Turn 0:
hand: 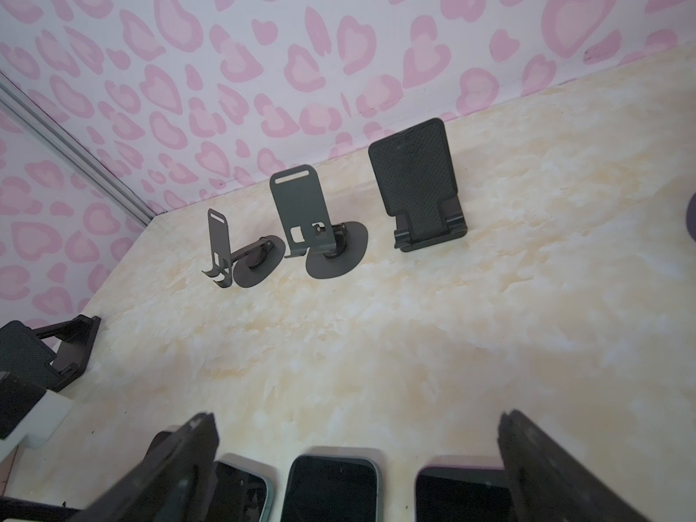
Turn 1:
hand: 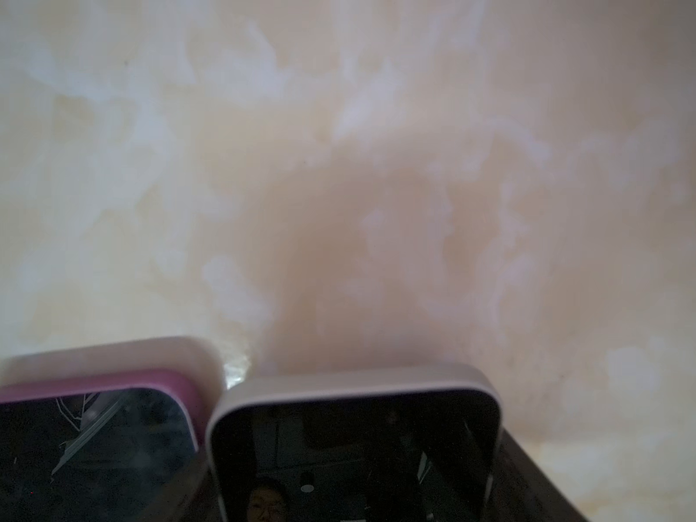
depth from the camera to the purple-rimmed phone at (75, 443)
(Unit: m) 0.087m.
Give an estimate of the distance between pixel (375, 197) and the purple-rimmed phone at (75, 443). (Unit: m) 0.111m.
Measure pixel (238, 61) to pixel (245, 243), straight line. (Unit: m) 0.045m.
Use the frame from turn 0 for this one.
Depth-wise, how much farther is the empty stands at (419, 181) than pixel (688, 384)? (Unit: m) 0.109m.
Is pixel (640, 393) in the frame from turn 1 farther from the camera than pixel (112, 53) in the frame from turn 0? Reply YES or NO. NO.
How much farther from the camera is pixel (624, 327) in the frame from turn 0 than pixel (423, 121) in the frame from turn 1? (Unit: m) 0.108m.
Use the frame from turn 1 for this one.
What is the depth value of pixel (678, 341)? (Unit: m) 0.092m.
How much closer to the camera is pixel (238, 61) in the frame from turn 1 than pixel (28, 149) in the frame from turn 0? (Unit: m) 0.518m.
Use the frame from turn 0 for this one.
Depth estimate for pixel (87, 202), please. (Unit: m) 0.670m.
